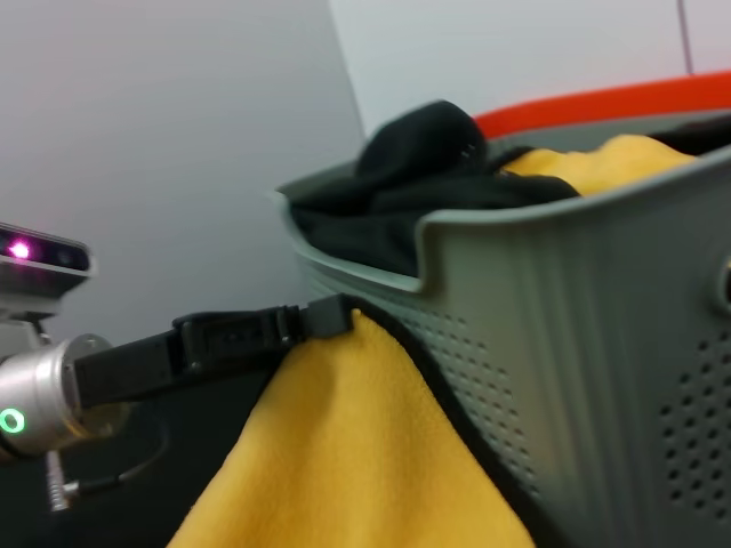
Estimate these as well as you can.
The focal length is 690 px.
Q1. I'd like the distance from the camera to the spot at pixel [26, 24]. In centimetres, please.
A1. It's 63cm away.

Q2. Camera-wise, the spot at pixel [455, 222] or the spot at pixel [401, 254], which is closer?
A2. Closer: the spot at pixel [455, 222]

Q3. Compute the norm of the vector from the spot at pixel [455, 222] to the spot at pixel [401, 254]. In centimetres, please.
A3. Estimated: 7cm.

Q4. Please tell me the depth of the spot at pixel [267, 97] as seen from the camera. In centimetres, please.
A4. 72cm, roughly.

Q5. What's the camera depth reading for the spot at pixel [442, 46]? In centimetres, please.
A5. Approximately 67cm.

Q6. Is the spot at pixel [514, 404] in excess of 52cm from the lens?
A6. no

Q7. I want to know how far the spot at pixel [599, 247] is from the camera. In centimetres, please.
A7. Roughly 23cm.

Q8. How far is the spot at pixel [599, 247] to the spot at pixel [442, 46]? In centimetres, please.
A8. That's roughly 48cm.

